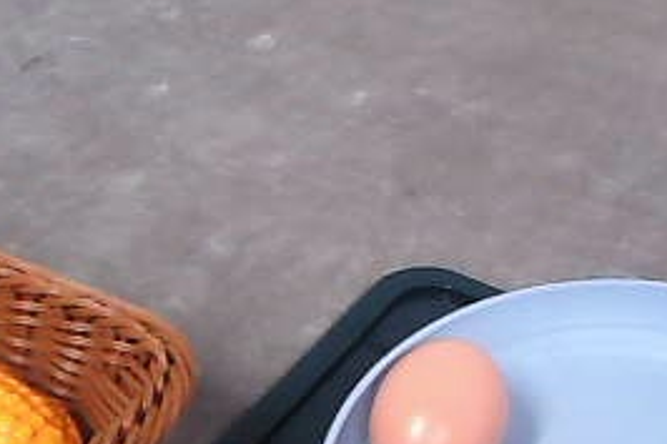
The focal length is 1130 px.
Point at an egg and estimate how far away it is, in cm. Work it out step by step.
Location: (442, 407)
Edge pixels: (369, 418), (507, 418)
Size in the image = 507 - 369 = 138 px
Actual size ≈ 4.5 cm
Distance = focal length × actual size / size in the image = 1130 × 4.5 / 138 = 36.8 cm
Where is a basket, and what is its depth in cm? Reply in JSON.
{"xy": [41, 319], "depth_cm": 37.1}
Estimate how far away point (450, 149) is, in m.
0.544
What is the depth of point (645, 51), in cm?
61.6
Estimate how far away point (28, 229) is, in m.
0.495
